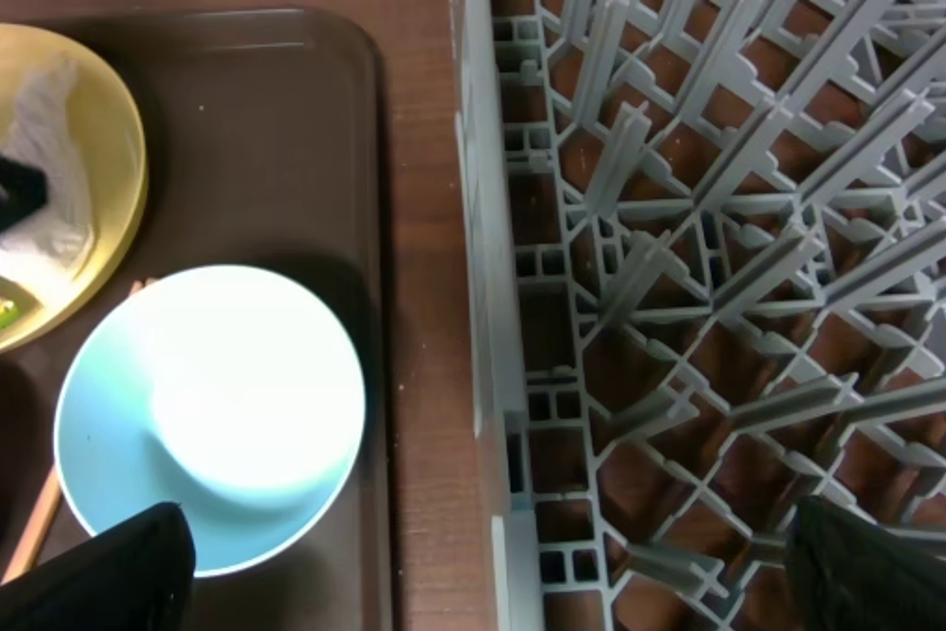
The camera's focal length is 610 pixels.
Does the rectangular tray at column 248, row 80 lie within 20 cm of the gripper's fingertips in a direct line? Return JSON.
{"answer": false}
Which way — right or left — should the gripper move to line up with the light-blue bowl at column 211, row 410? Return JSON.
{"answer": "left"}
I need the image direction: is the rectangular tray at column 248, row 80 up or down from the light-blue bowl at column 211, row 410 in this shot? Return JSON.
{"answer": "up"}
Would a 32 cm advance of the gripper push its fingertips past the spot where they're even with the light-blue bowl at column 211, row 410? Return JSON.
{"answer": true}
